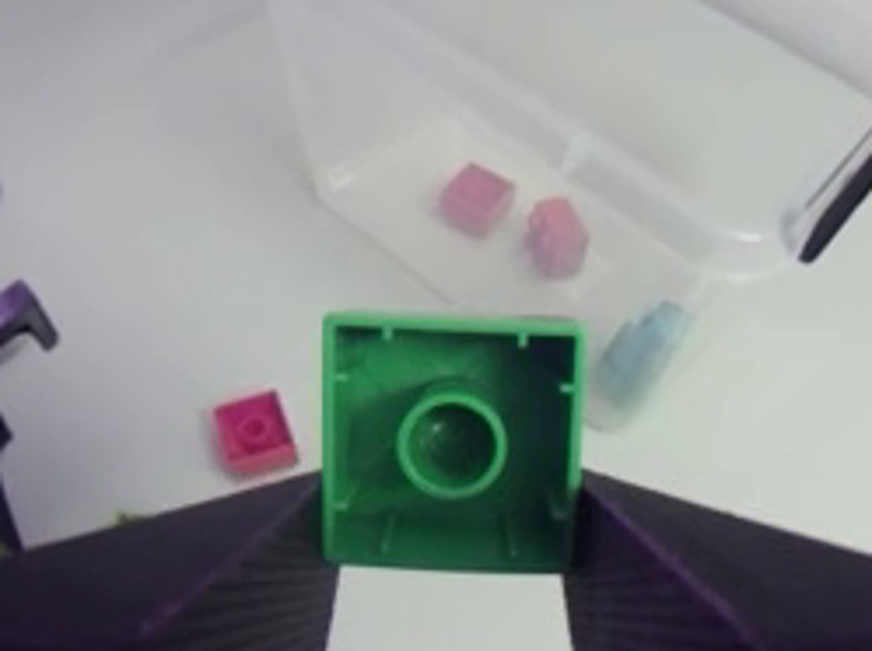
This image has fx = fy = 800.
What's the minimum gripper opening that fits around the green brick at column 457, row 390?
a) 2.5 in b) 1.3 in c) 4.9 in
b
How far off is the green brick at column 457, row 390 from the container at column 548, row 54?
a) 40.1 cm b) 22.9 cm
a
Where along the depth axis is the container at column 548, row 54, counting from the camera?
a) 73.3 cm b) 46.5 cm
b
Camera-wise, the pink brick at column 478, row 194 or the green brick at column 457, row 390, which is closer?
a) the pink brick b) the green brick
b
